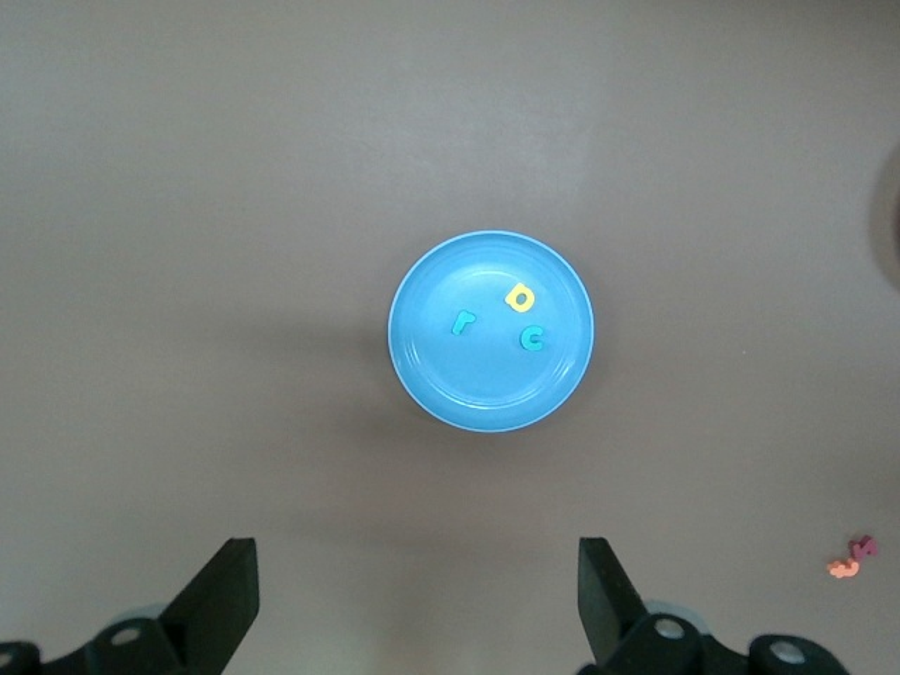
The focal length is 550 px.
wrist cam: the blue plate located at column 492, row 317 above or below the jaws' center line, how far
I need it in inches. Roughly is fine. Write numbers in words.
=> Two inches up.
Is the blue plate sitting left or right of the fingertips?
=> Right.
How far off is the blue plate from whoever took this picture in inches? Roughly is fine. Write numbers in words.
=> Twenty-one inches.
